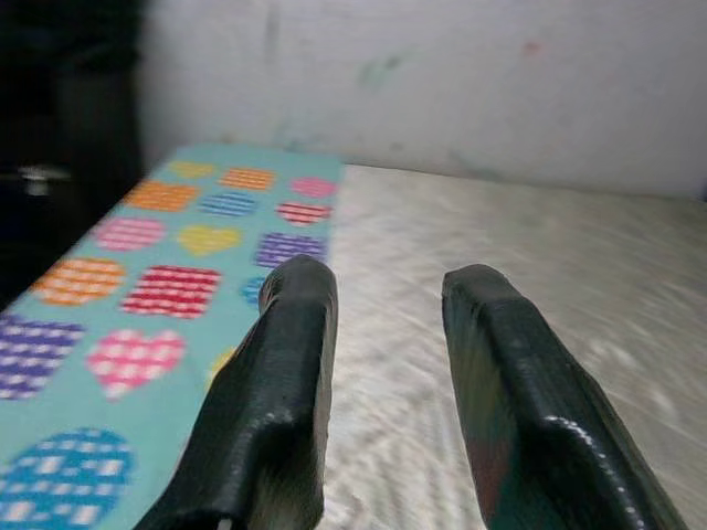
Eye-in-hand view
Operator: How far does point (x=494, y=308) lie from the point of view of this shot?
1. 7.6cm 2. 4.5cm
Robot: 1.
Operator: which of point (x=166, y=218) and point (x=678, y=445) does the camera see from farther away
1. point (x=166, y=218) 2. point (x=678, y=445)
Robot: 1.
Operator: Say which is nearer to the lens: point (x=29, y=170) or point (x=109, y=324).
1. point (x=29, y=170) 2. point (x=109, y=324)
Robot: 2.
